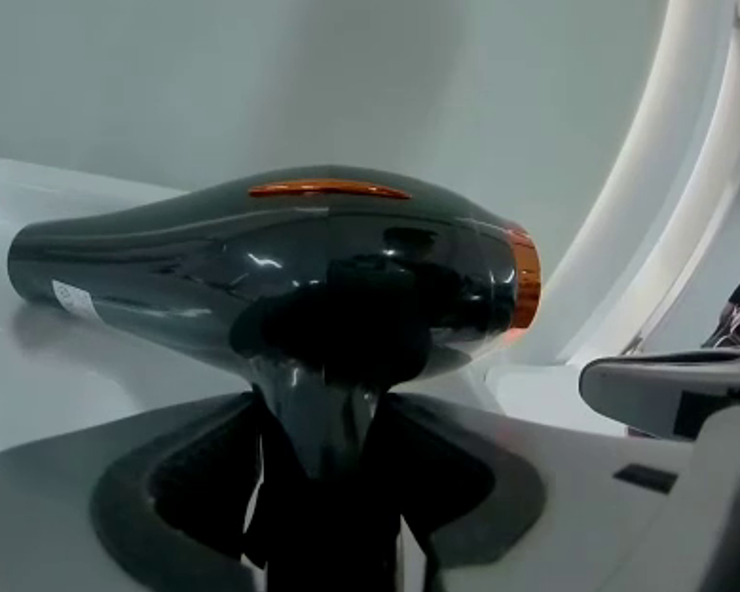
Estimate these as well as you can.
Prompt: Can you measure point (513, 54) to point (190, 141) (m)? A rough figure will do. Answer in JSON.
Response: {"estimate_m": 0.48}

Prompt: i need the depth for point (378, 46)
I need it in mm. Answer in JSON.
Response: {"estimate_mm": 269}

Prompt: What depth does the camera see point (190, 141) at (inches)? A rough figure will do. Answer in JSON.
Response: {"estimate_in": 10}

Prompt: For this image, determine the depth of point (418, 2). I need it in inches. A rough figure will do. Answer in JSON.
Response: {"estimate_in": 10}

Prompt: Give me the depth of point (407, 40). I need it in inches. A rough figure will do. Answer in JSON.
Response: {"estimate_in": 11}

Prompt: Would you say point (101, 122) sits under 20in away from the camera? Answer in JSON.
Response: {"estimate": true}

